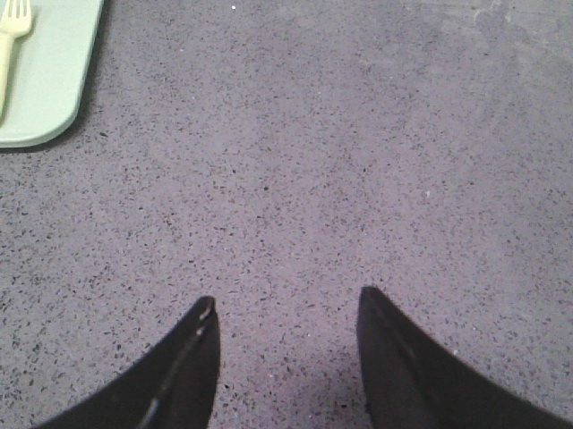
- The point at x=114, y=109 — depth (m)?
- 0.34 m
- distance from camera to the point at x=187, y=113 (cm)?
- 34 cm
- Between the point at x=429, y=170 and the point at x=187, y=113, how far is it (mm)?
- 187 mm
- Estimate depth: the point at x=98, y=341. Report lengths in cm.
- 23 cm
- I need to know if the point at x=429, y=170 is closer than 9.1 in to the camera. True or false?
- false
